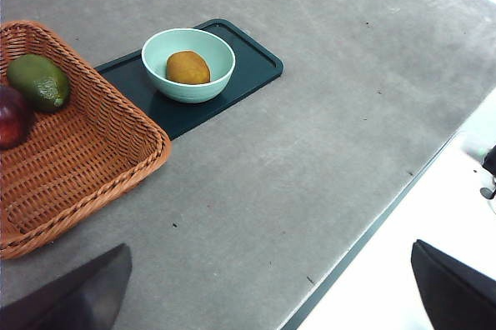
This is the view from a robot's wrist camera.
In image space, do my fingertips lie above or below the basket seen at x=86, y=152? below
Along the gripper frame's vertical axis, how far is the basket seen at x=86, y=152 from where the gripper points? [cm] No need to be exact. 7 down
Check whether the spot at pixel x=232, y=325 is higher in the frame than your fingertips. no
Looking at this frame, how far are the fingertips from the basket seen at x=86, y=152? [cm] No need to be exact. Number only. 39
